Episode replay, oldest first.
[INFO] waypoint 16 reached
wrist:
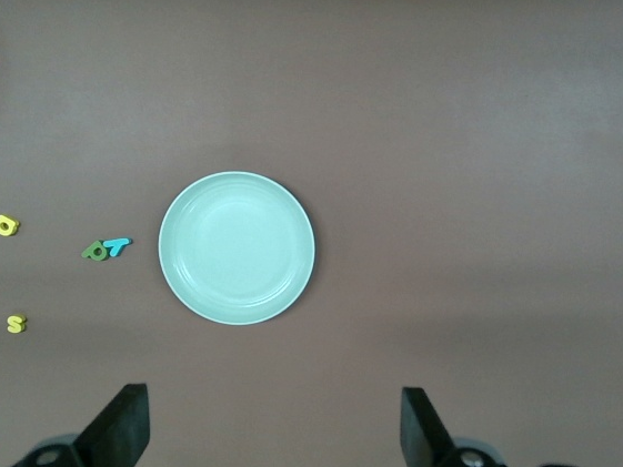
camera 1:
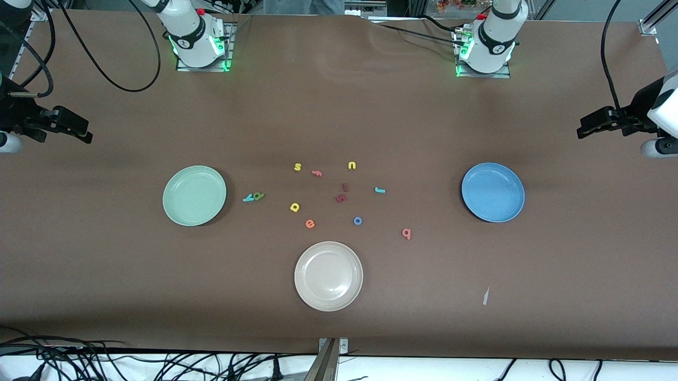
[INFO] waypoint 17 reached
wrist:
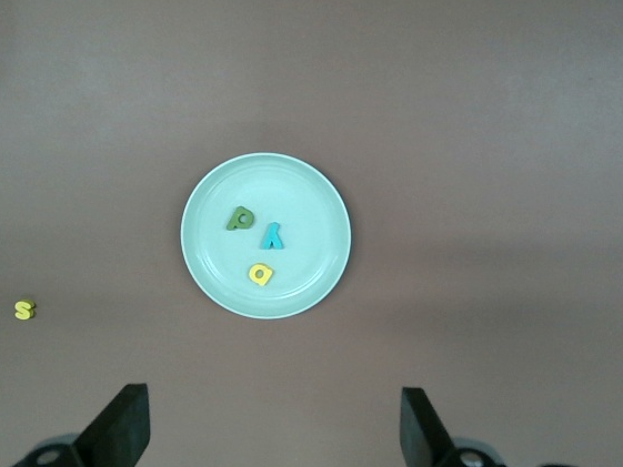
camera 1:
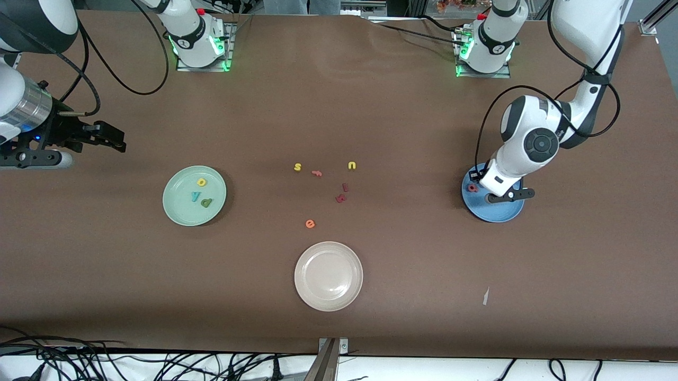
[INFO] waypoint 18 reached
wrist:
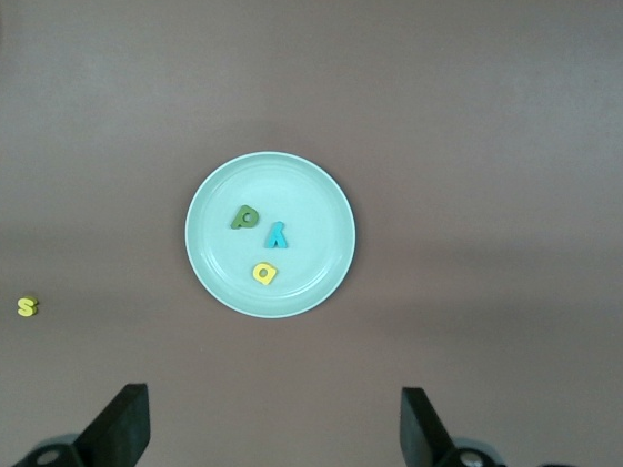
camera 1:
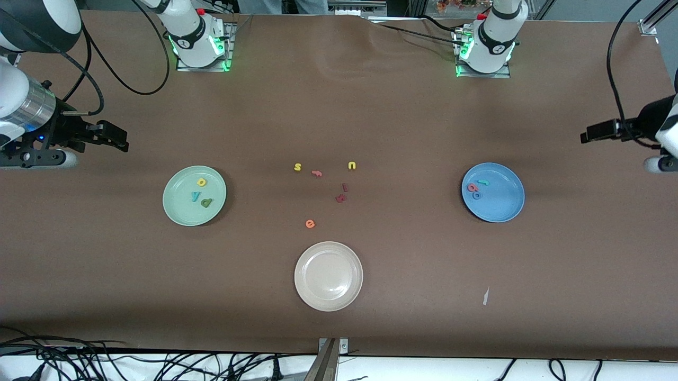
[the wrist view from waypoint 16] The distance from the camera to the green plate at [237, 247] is fifty-six centimetres.
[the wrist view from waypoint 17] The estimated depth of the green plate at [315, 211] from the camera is fifty-one centimetres.
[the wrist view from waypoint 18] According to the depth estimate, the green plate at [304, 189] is fifty-one centimetres from the camera.
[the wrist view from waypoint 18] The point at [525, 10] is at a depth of forty-eight centimetres.
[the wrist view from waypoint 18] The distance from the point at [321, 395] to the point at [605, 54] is fifty-three centimetres.
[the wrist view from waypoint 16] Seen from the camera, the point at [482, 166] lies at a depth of fifty-five centimetres.
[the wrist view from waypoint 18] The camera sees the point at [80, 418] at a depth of fifty-eight centimetres.
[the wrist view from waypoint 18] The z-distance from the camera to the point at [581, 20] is forty-eight centimetres.
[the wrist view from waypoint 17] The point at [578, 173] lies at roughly fifty-one centimetres from the camera.
